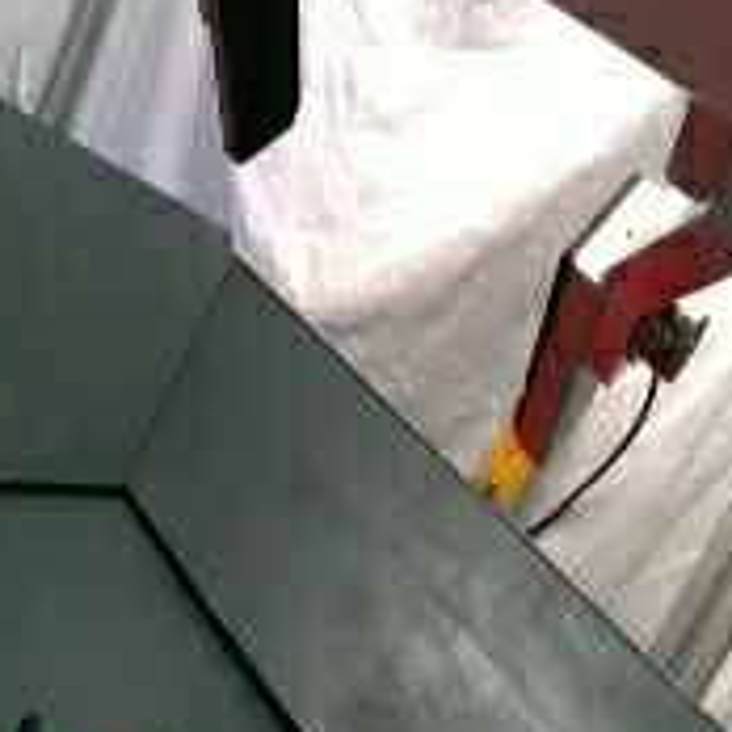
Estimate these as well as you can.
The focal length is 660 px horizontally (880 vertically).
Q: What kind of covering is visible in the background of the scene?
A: The background is covered with a wrinkled, whitish sheet.
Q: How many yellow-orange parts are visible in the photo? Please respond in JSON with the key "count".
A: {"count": 1}
Q: Is the spot at <103, 456> further back in the scene than the spot at <586, 347>? Reply YES or NO.
A: YES
Q: Measure how far the spot near <620, 313> and the spot at <586, 347> are from each other. Measure in inches.
A: 0.3
Q: If I'm looking through this camera, how far away is the spot at <330, 410>? Measure in inches.
A: 22.1
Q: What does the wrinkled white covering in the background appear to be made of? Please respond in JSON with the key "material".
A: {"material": "fabric"}
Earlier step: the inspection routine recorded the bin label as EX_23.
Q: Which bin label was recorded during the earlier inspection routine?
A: The recorded bin label was EX_23.
Q: From where this photo was taken, how far away is the spot near <620, 313>? Measure in inches.
A: 4.0
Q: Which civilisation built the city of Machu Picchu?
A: Machu Picchu was built by the Inca civilisation.
